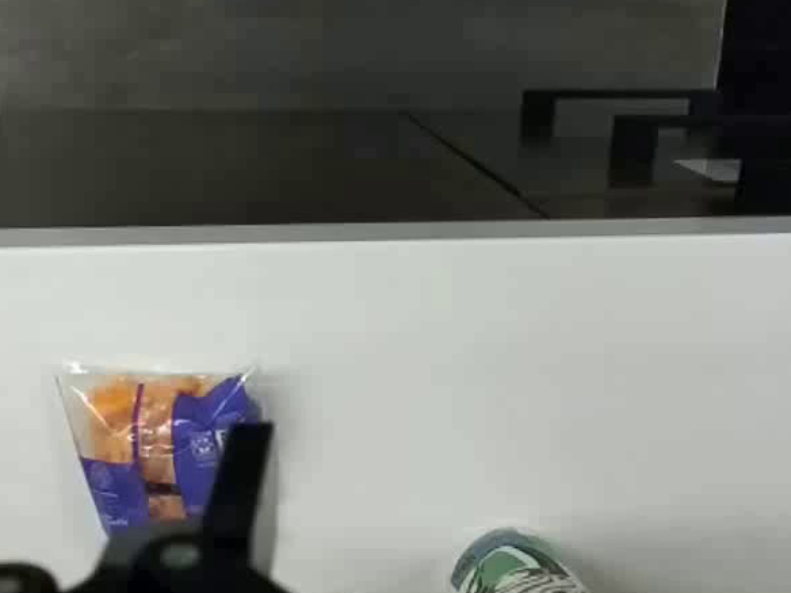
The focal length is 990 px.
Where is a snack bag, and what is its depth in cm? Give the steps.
Location: (161, 439)
Opposite edges: (76, 457), (263, 413)
Size in pixels = sqrt((263 - 76)^2 + (457 - 413)^2) = 192 px
Real size: about 8.7 cm
Depth = focal length * real size / size in pixels = 990 * 8.7 / 192 = 44.9 cm
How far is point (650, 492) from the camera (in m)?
0.506
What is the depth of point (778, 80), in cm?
125.0
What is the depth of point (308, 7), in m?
1.225
